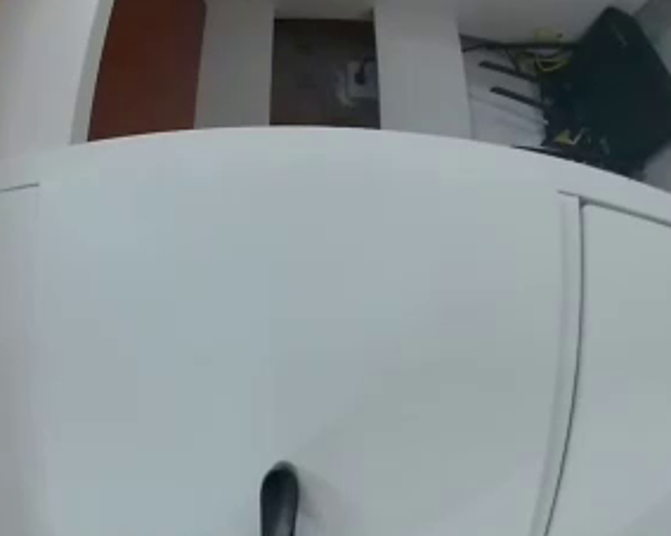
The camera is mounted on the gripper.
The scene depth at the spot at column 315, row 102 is 0.716 m.
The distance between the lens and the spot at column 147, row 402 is 0.089 m.
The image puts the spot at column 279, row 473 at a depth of 0.086 m.
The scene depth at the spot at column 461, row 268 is 0.108 m.
